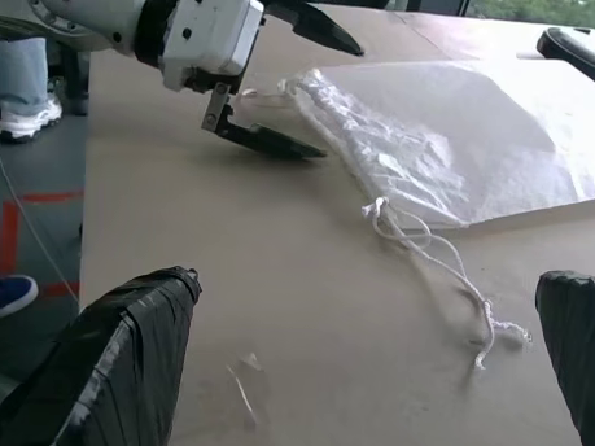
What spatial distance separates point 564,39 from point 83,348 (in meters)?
0.669

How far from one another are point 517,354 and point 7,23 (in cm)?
32.9

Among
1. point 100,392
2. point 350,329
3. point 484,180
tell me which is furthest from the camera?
point 484,180

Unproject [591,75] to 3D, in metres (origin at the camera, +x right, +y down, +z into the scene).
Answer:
(0.312, -0.156, 0.535)

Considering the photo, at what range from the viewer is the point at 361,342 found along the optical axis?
0.765 feet

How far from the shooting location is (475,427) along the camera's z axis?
0.204m

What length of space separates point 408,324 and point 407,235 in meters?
0.074

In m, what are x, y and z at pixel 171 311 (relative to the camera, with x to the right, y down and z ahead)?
(-0.022, 0.015, 0.089)

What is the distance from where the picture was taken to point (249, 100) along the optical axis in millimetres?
418

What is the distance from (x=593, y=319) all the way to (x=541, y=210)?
29.0cm

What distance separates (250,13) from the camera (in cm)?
27.8

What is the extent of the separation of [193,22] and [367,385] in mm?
204

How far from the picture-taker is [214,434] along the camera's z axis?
7.39 inches

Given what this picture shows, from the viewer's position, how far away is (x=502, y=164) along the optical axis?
360 mm

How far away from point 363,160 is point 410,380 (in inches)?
6.56

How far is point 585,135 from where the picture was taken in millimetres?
392

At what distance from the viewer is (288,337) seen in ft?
0.756

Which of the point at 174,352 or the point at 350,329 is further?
the point at 350,329

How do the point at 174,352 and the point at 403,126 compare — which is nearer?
the point at 174,352

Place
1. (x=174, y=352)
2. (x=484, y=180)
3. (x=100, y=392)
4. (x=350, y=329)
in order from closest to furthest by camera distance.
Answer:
(x=100, y=392) → (x=174, y=352) → (x=350, y=329) → (x=484, y=180)

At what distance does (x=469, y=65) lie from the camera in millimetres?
433

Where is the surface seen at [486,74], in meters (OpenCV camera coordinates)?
(0.159, -0.125, 0.428)
